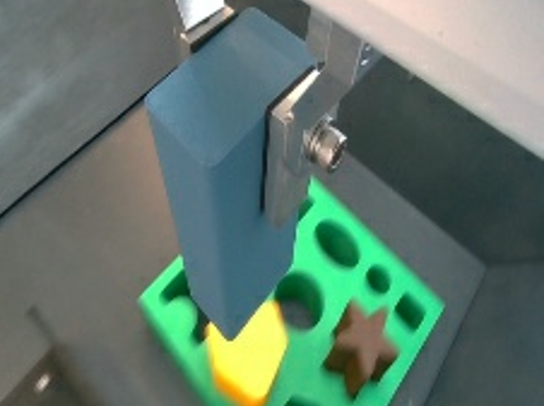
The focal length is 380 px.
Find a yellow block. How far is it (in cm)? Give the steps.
Location: (246, 368)
Edges: (213, 371), (283, 352)
Apparent size = √((283 − 213)² + (371 − 352)²) = 73 px
Actual size ≈ 6.0 cm
Distance from the camera = focal length × actual size / apparent size = 380 × 6.0 / 73 = 31.2 cm
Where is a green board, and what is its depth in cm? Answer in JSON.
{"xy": [326, 270], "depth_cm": 41.0}
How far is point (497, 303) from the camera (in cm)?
42.5
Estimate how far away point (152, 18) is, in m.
0.591
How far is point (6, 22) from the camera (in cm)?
48.5
